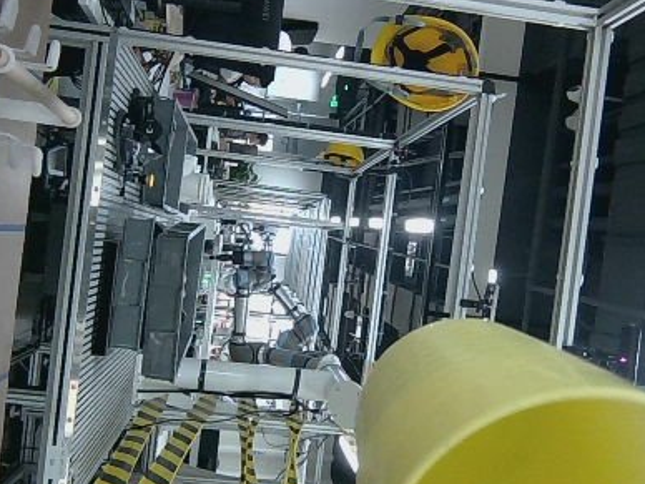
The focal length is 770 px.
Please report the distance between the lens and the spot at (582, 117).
4.2 ft.
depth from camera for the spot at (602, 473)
0.6 ft.
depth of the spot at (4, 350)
4.0 ft.
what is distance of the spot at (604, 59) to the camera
4.2 ft.
